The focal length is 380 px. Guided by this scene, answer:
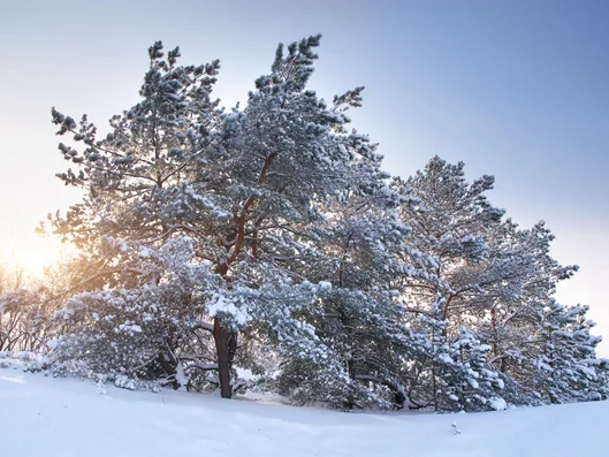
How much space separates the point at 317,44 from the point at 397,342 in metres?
7.84

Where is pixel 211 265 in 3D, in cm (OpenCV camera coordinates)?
(-232, 92, 937)

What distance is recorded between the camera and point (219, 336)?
969 cm

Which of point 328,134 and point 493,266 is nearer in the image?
point 328,134

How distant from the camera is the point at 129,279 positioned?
388 inches

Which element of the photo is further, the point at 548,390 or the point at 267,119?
the point at 548,390

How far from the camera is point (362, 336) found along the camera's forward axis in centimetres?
1087

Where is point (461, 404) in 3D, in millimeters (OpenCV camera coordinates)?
(4015, 4514, 9582)

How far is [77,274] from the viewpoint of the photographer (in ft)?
31.8

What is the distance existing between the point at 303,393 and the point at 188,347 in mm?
3618

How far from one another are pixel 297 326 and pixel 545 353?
9733mm

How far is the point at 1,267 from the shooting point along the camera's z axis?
65.9ft

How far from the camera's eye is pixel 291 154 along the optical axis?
898cm

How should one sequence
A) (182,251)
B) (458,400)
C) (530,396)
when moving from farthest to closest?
(530,396), (458,400), (182,251)

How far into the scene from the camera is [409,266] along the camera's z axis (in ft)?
40.1

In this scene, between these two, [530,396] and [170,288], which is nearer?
[170,288]

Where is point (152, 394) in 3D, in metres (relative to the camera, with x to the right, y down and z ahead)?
(-3.04, 3.31, 7.54)

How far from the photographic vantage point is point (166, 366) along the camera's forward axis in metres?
9.76

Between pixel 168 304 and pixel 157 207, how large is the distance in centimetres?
278

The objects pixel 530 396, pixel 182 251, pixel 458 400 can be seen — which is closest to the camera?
pixel 182 251

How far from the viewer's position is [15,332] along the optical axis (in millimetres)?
21573

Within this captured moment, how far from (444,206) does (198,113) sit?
971 centimetres

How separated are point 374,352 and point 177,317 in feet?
19.4
